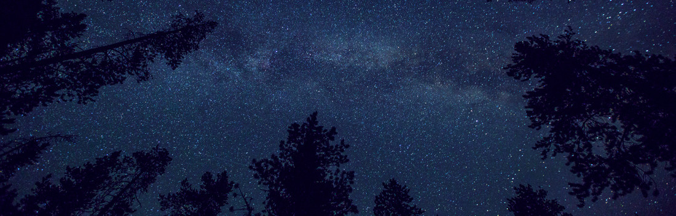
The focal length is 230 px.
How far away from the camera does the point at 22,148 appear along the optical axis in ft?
22.9

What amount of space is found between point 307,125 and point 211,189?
6.55 metres

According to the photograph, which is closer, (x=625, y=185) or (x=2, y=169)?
(x=625, y=185)

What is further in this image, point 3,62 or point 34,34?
point 34,34

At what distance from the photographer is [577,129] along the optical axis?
19.3ft

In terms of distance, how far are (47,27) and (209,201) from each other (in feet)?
30.7

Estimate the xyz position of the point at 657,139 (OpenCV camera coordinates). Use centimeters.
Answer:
(654, 65, 473)

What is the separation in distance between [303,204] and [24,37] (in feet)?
31.2

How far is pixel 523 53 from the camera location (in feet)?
22.1

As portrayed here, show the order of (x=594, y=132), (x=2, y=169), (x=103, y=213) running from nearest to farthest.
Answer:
1. (x=594, y=132)
2. (x=2, y=169)
3. (x=103, y=213)

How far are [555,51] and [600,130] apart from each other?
7.38 feet

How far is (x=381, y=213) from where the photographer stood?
1405cm

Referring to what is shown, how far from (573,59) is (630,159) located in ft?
8.52

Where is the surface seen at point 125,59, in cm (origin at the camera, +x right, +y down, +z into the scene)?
(-569, -131, 619)

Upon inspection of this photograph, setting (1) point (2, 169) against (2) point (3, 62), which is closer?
(2) point (3, 62)

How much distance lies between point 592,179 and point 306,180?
8841 mm

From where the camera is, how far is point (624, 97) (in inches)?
211

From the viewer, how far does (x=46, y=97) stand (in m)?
5.34

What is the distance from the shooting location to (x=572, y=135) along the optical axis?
595 cm

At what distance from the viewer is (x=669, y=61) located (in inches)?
194

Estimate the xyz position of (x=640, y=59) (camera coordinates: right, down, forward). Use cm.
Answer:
(682, -109, 520)

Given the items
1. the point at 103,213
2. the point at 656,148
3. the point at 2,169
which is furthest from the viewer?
the point at 103,213

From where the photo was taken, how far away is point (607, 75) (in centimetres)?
558
